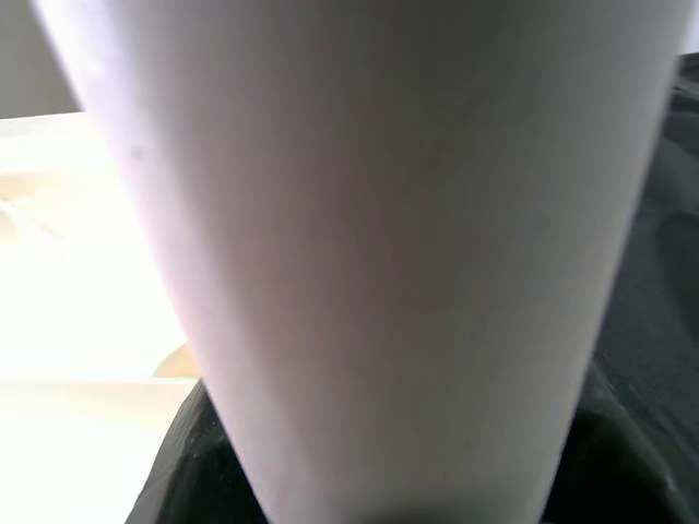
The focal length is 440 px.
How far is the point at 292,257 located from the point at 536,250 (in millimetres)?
30

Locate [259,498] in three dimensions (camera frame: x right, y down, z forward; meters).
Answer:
(-0.013, 0.036, 0.065)

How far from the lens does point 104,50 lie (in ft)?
0.170

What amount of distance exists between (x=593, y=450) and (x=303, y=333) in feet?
0.144

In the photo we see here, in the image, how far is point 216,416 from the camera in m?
0.065

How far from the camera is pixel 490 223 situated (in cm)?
4.9

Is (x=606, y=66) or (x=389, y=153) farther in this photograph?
(x=606, y=66)

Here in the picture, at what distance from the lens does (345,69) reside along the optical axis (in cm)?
4.2

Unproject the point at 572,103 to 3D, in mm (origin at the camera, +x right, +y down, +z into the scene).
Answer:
(28, -19, 55)

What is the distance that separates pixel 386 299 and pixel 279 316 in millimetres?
13

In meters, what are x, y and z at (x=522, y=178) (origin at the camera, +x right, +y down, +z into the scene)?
(0.019, -0.009, 0.049)

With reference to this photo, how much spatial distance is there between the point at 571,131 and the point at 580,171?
1.9 cm

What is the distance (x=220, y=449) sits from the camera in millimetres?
62

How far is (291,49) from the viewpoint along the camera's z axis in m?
0.042

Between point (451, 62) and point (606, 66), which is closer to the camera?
point (451, 62)

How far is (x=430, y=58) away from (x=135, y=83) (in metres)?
0.034

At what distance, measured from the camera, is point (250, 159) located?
0.046 meters

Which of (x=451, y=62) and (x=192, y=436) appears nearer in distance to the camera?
(x=451, y=62)

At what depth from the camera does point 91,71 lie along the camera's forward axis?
0.182 ft

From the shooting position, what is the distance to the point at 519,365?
0.191 ft
